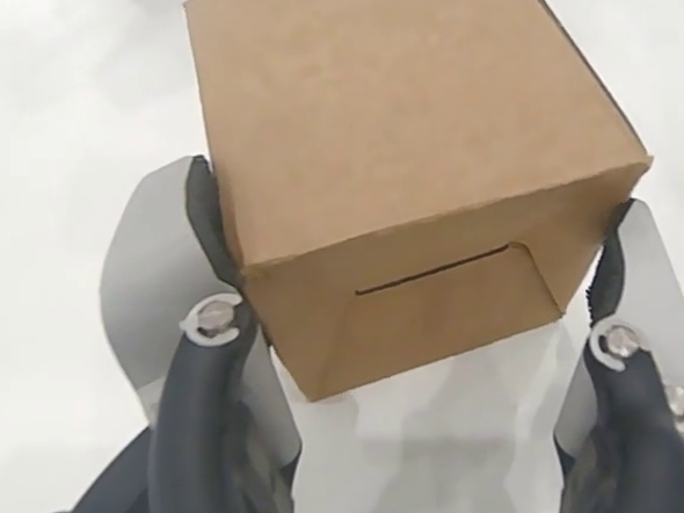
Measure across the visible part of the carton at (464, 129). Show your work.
True span ≈ 8.1 cm
Edge pixels: (221, 210), (603, 83)
Span in the image = √((603 - 221)² + (210 - 83)²) = 403 px
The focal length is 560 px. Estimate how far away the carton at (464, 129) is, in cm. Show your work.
Depth = focal length × true span / span in the image = 560 × 8.1 / 403 = 11.3 cm
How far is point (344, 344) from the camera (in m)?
0.131
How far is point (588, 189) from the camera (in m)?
0.106
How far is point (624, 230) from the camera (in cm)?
10.8
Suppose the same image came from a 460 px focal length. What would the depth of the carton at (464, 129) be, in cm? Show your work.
Depth = focal length × true span / span in the image = 460 × 8.1 / 403 = 9.2 cm
